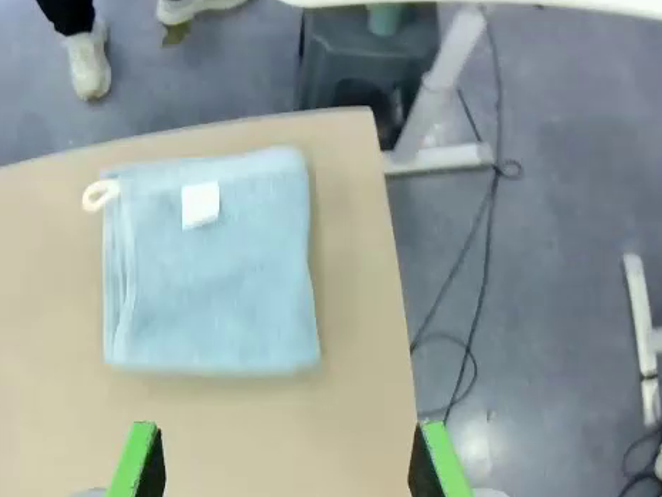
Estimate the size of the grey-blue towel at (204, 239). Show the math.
True size ≈ 17.7 cm
Edges: (199, 158), (213, 374)
Size in pixels = √((213 − 199)² + (374 − 158)²) = 216 px
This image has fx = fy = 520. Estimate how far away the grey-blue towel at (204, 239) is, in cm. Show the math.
Distance from the camera = focal length × true size ÷ size in pixels = 520 × 17.7 ÷ 216 = 42.6 cm
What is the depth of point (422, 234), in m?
1.303
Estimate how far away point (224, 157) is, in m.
0.414
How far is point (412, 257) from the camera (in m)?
1.301
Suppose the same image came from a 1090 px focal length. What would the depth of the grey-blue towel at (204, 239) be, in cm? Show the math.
Distance from the camera = focal length × true size ÷ size in pixels = 1090 × 17.7 ÷ 216 = 89.3 cm
